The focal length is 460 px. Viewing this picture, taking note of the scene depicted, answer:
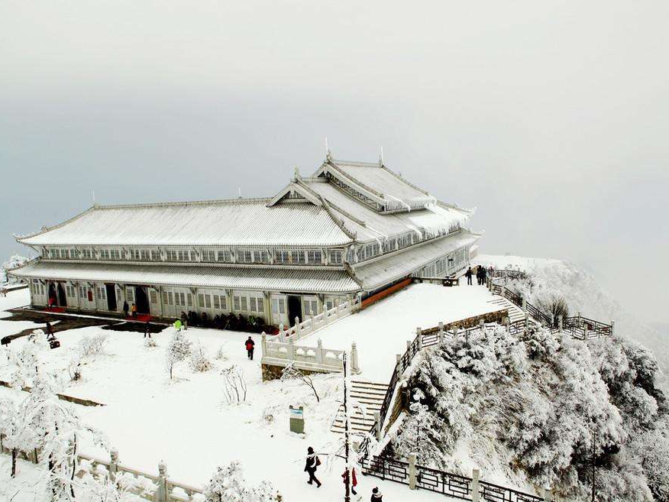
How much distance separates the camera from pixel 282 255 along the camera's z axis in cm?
3520

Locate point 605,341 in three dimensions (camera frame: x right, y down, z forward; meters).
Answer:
(17.29, 5.79, 29.44)

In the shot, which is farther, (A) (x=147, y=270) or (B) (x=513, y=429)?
(A) (x=147, y=270)

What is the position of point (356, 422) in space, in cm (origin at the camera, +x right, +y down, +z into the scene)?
(87, 682, 1848)

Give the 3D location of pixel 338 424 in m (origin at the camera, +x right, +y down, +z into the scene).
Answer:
(0.17, 7.04, 18.83)

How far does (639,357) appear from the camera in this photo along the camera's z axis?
28.8m

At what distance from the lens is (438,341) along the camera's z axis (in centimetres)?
2438

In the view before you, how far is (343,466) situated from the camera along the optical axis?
54.4 ft

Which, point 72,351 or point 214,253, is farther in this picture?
point 214,253

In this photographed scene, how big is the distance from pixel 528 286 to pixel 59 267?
47055mm

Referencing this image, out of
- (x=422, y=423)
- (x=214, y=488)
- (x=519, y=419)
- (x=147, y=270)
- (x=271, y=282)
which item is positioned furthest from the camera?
(x=147, y=270)

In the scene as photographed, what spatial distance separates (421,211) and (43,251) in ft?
133

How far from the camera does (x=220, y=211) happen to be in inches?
1696

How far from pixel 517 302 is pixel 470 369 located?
15.3 metres

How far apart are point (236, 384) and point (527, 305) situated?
75.0 ft

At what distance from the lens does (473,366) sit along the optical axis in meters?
23.4

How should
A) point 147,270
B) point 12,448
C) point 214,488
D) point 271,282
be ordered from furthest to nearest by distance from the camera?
1. point 147,270
2. point 271,282
3. point 12,448
4. point 214,488

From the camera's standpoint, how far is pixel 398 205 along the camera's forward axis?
43850 millimetres

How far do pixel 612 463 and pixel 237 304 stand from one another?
25822mm

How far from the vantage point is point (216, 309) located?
121 ft

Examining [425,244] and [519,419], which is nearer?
[519,419]

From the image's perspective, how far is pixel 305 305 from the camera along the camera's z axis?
108 feet

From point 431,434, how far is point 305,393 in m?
5.92
